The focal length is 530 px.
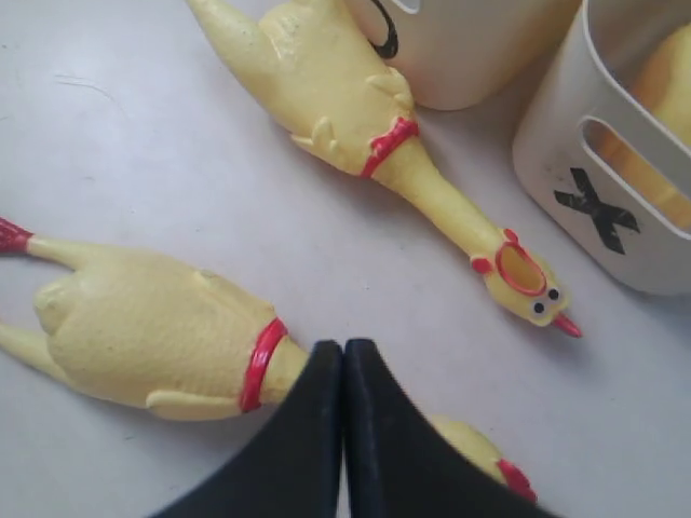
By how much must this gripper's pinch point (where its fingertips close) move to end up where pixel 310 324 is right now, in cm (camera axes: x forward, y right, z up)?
(22.3, -2.1, -2.5)

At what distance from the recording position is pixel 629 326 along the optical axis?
341 millimetres

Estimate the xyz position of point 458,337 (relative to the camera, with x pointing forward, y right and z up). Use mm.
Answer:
(340, 73, -64)

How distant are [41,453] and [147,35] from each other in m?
0.300

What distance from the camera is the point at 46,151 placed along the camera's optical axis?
38.2 cm

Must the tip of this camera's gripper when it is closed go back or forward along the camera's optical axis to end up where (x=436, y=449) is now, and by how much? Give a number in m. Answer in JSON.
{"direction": "back", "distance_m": 0.046}

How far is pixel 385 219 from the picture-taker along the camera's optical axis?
36.4 cm

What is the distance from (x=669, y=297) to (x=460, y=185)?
0.151m

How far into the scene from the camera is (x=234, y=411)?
288mm

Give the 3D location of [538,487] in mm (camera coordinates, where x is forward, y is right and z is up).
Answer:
(313, 113, -146)

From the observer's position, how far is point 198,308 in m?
0.285

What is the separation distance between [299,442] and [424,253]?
288 mm

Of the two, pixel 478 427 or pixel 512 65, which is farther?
pixel 512 65

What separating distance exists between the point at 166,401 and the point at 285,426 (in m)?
0.224

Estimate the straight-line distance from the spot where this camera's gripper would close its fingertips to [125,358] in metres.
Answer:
0.193

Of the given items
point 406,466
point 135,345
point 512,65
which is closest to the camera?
point 406,466

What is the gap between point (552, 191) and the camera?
1.088ft

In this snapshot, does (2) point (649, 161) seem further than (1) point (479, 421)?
No

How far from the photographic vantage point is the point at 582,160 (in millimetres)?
285

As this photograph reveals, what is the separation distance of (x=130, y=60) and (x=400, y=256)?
25.1cm

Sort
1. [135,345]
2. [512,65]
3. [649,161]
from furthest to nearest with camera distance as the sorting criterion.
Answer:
1. [512,65]
2. [135,345]
3. [649,161]

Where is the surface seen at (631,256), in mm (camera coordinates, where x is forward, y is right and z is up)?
(310, 166, -12)

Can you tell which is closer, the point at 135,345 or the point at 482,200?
the point at 135,345

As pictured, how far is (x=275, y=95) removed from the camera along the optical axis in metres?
0.328

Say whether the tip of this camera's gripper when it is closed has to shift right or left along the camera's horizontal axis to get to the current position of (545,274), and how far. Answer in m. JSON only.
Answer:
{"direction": "right", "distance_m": 0.115}

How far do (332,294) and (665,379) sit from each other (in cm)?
21.3

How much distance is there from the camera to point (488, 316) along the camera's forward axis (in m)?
0.344
